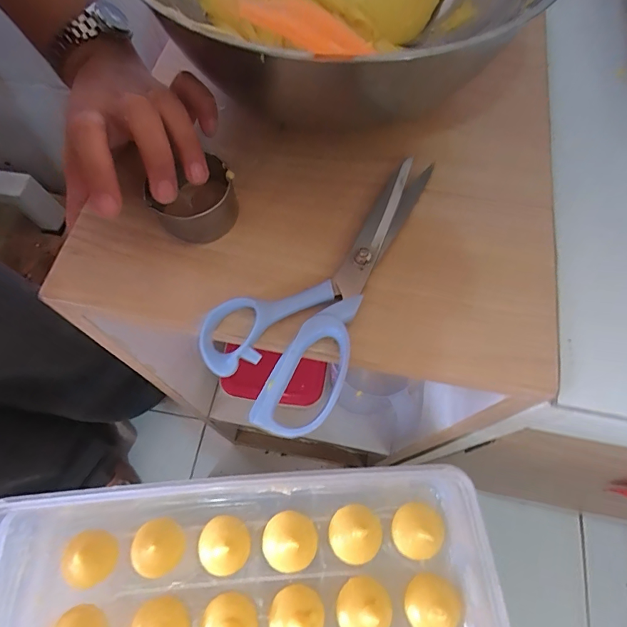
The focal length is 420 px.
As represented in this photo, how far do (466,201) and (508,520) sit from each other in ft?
2.640

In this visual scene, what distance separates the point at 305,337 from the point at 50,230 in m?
0.972

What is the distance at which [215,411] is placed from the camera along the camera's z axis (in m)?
0.613

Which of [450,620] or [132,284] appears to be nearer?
[132,284]

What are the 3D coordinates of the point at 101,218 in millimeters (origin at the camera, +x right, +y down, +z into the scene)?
(-137, -62, 273)

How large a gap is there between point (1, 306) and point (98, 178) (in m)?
0.399

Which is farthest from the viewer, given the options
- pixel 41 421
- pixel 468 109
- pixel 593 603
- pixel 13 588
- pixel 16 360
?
pixel 593 603

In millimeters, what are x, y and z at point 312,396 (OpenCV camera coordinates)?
(-1, 102, 525)

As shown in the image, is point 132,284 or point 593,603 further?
point 593,603

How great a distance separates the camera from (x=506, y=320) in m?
0.245

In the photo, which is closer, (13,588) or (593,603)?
(13,588)

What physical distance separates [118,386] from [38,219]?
496 millimetres

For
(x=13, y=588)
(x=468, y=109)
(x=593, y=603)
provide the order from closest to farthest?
(x=468, y=109)
(x=13, y=588)
(x=593, y=603)

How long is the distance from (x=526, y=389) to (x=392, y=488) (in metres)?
0.176

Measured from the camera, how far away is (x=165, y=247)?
0.266m

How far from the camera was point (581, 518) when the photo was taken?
787 millimetres

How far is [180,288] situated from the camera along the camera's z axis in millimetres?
257

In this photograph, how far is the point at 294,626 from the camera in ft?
1.026

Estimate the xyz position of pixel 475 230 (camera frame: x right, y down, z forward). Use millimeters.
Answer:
(103, -53, 270)

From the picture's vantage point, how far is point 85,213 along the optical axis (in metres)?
0.276

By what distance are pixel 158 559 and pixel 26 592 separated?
0.110m

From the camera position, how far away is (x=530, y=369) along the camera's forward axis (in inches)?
9.22

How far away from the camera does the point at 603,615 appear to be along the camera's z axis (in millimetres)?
759
